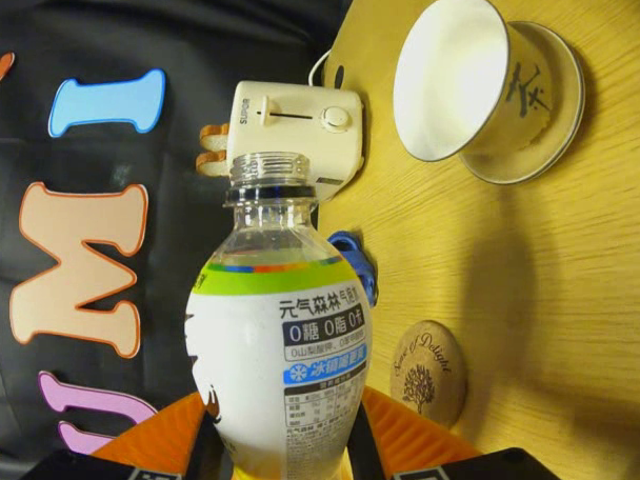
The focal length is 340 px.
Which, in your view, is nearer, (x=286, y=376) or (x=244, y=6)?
(x=286, y=376)

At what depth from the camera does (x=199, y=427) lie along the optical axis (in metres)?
0.092

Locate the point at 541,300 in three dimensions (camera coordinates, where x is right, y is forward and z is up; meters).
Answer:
(0.107, 0.134, -0.032)

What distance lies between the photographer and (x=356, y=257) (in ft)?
1.128

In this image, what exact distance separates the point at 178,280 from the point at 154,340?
0.144 m

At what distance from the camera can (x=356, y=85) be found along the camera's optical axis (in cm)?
45.0

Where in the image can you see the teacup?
(457, 81)

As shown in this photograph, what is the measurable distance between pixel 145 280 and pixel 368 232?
1.483ft

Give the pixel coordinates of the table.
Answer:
(615,264)

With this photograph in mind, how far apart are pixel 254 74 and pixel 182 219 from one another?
0.375m

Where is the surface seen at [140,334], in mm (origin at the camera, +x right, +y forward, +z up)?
(-342, 559, -206)

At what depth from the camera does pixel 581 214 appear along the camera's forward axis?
116mm

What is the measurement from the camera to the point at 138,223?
0.587 meters

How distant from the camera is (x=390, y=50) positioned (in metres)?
0.335

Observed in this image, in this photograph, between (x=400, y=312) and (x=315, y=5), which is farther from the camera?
(x=315, y=5)

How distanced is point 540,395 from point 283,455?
4.79 inches

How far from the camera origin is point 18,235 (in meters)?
0.514

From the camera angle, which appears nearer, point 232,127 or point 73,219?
point 232,127

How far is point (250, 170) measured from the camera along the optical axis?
0.102 meters
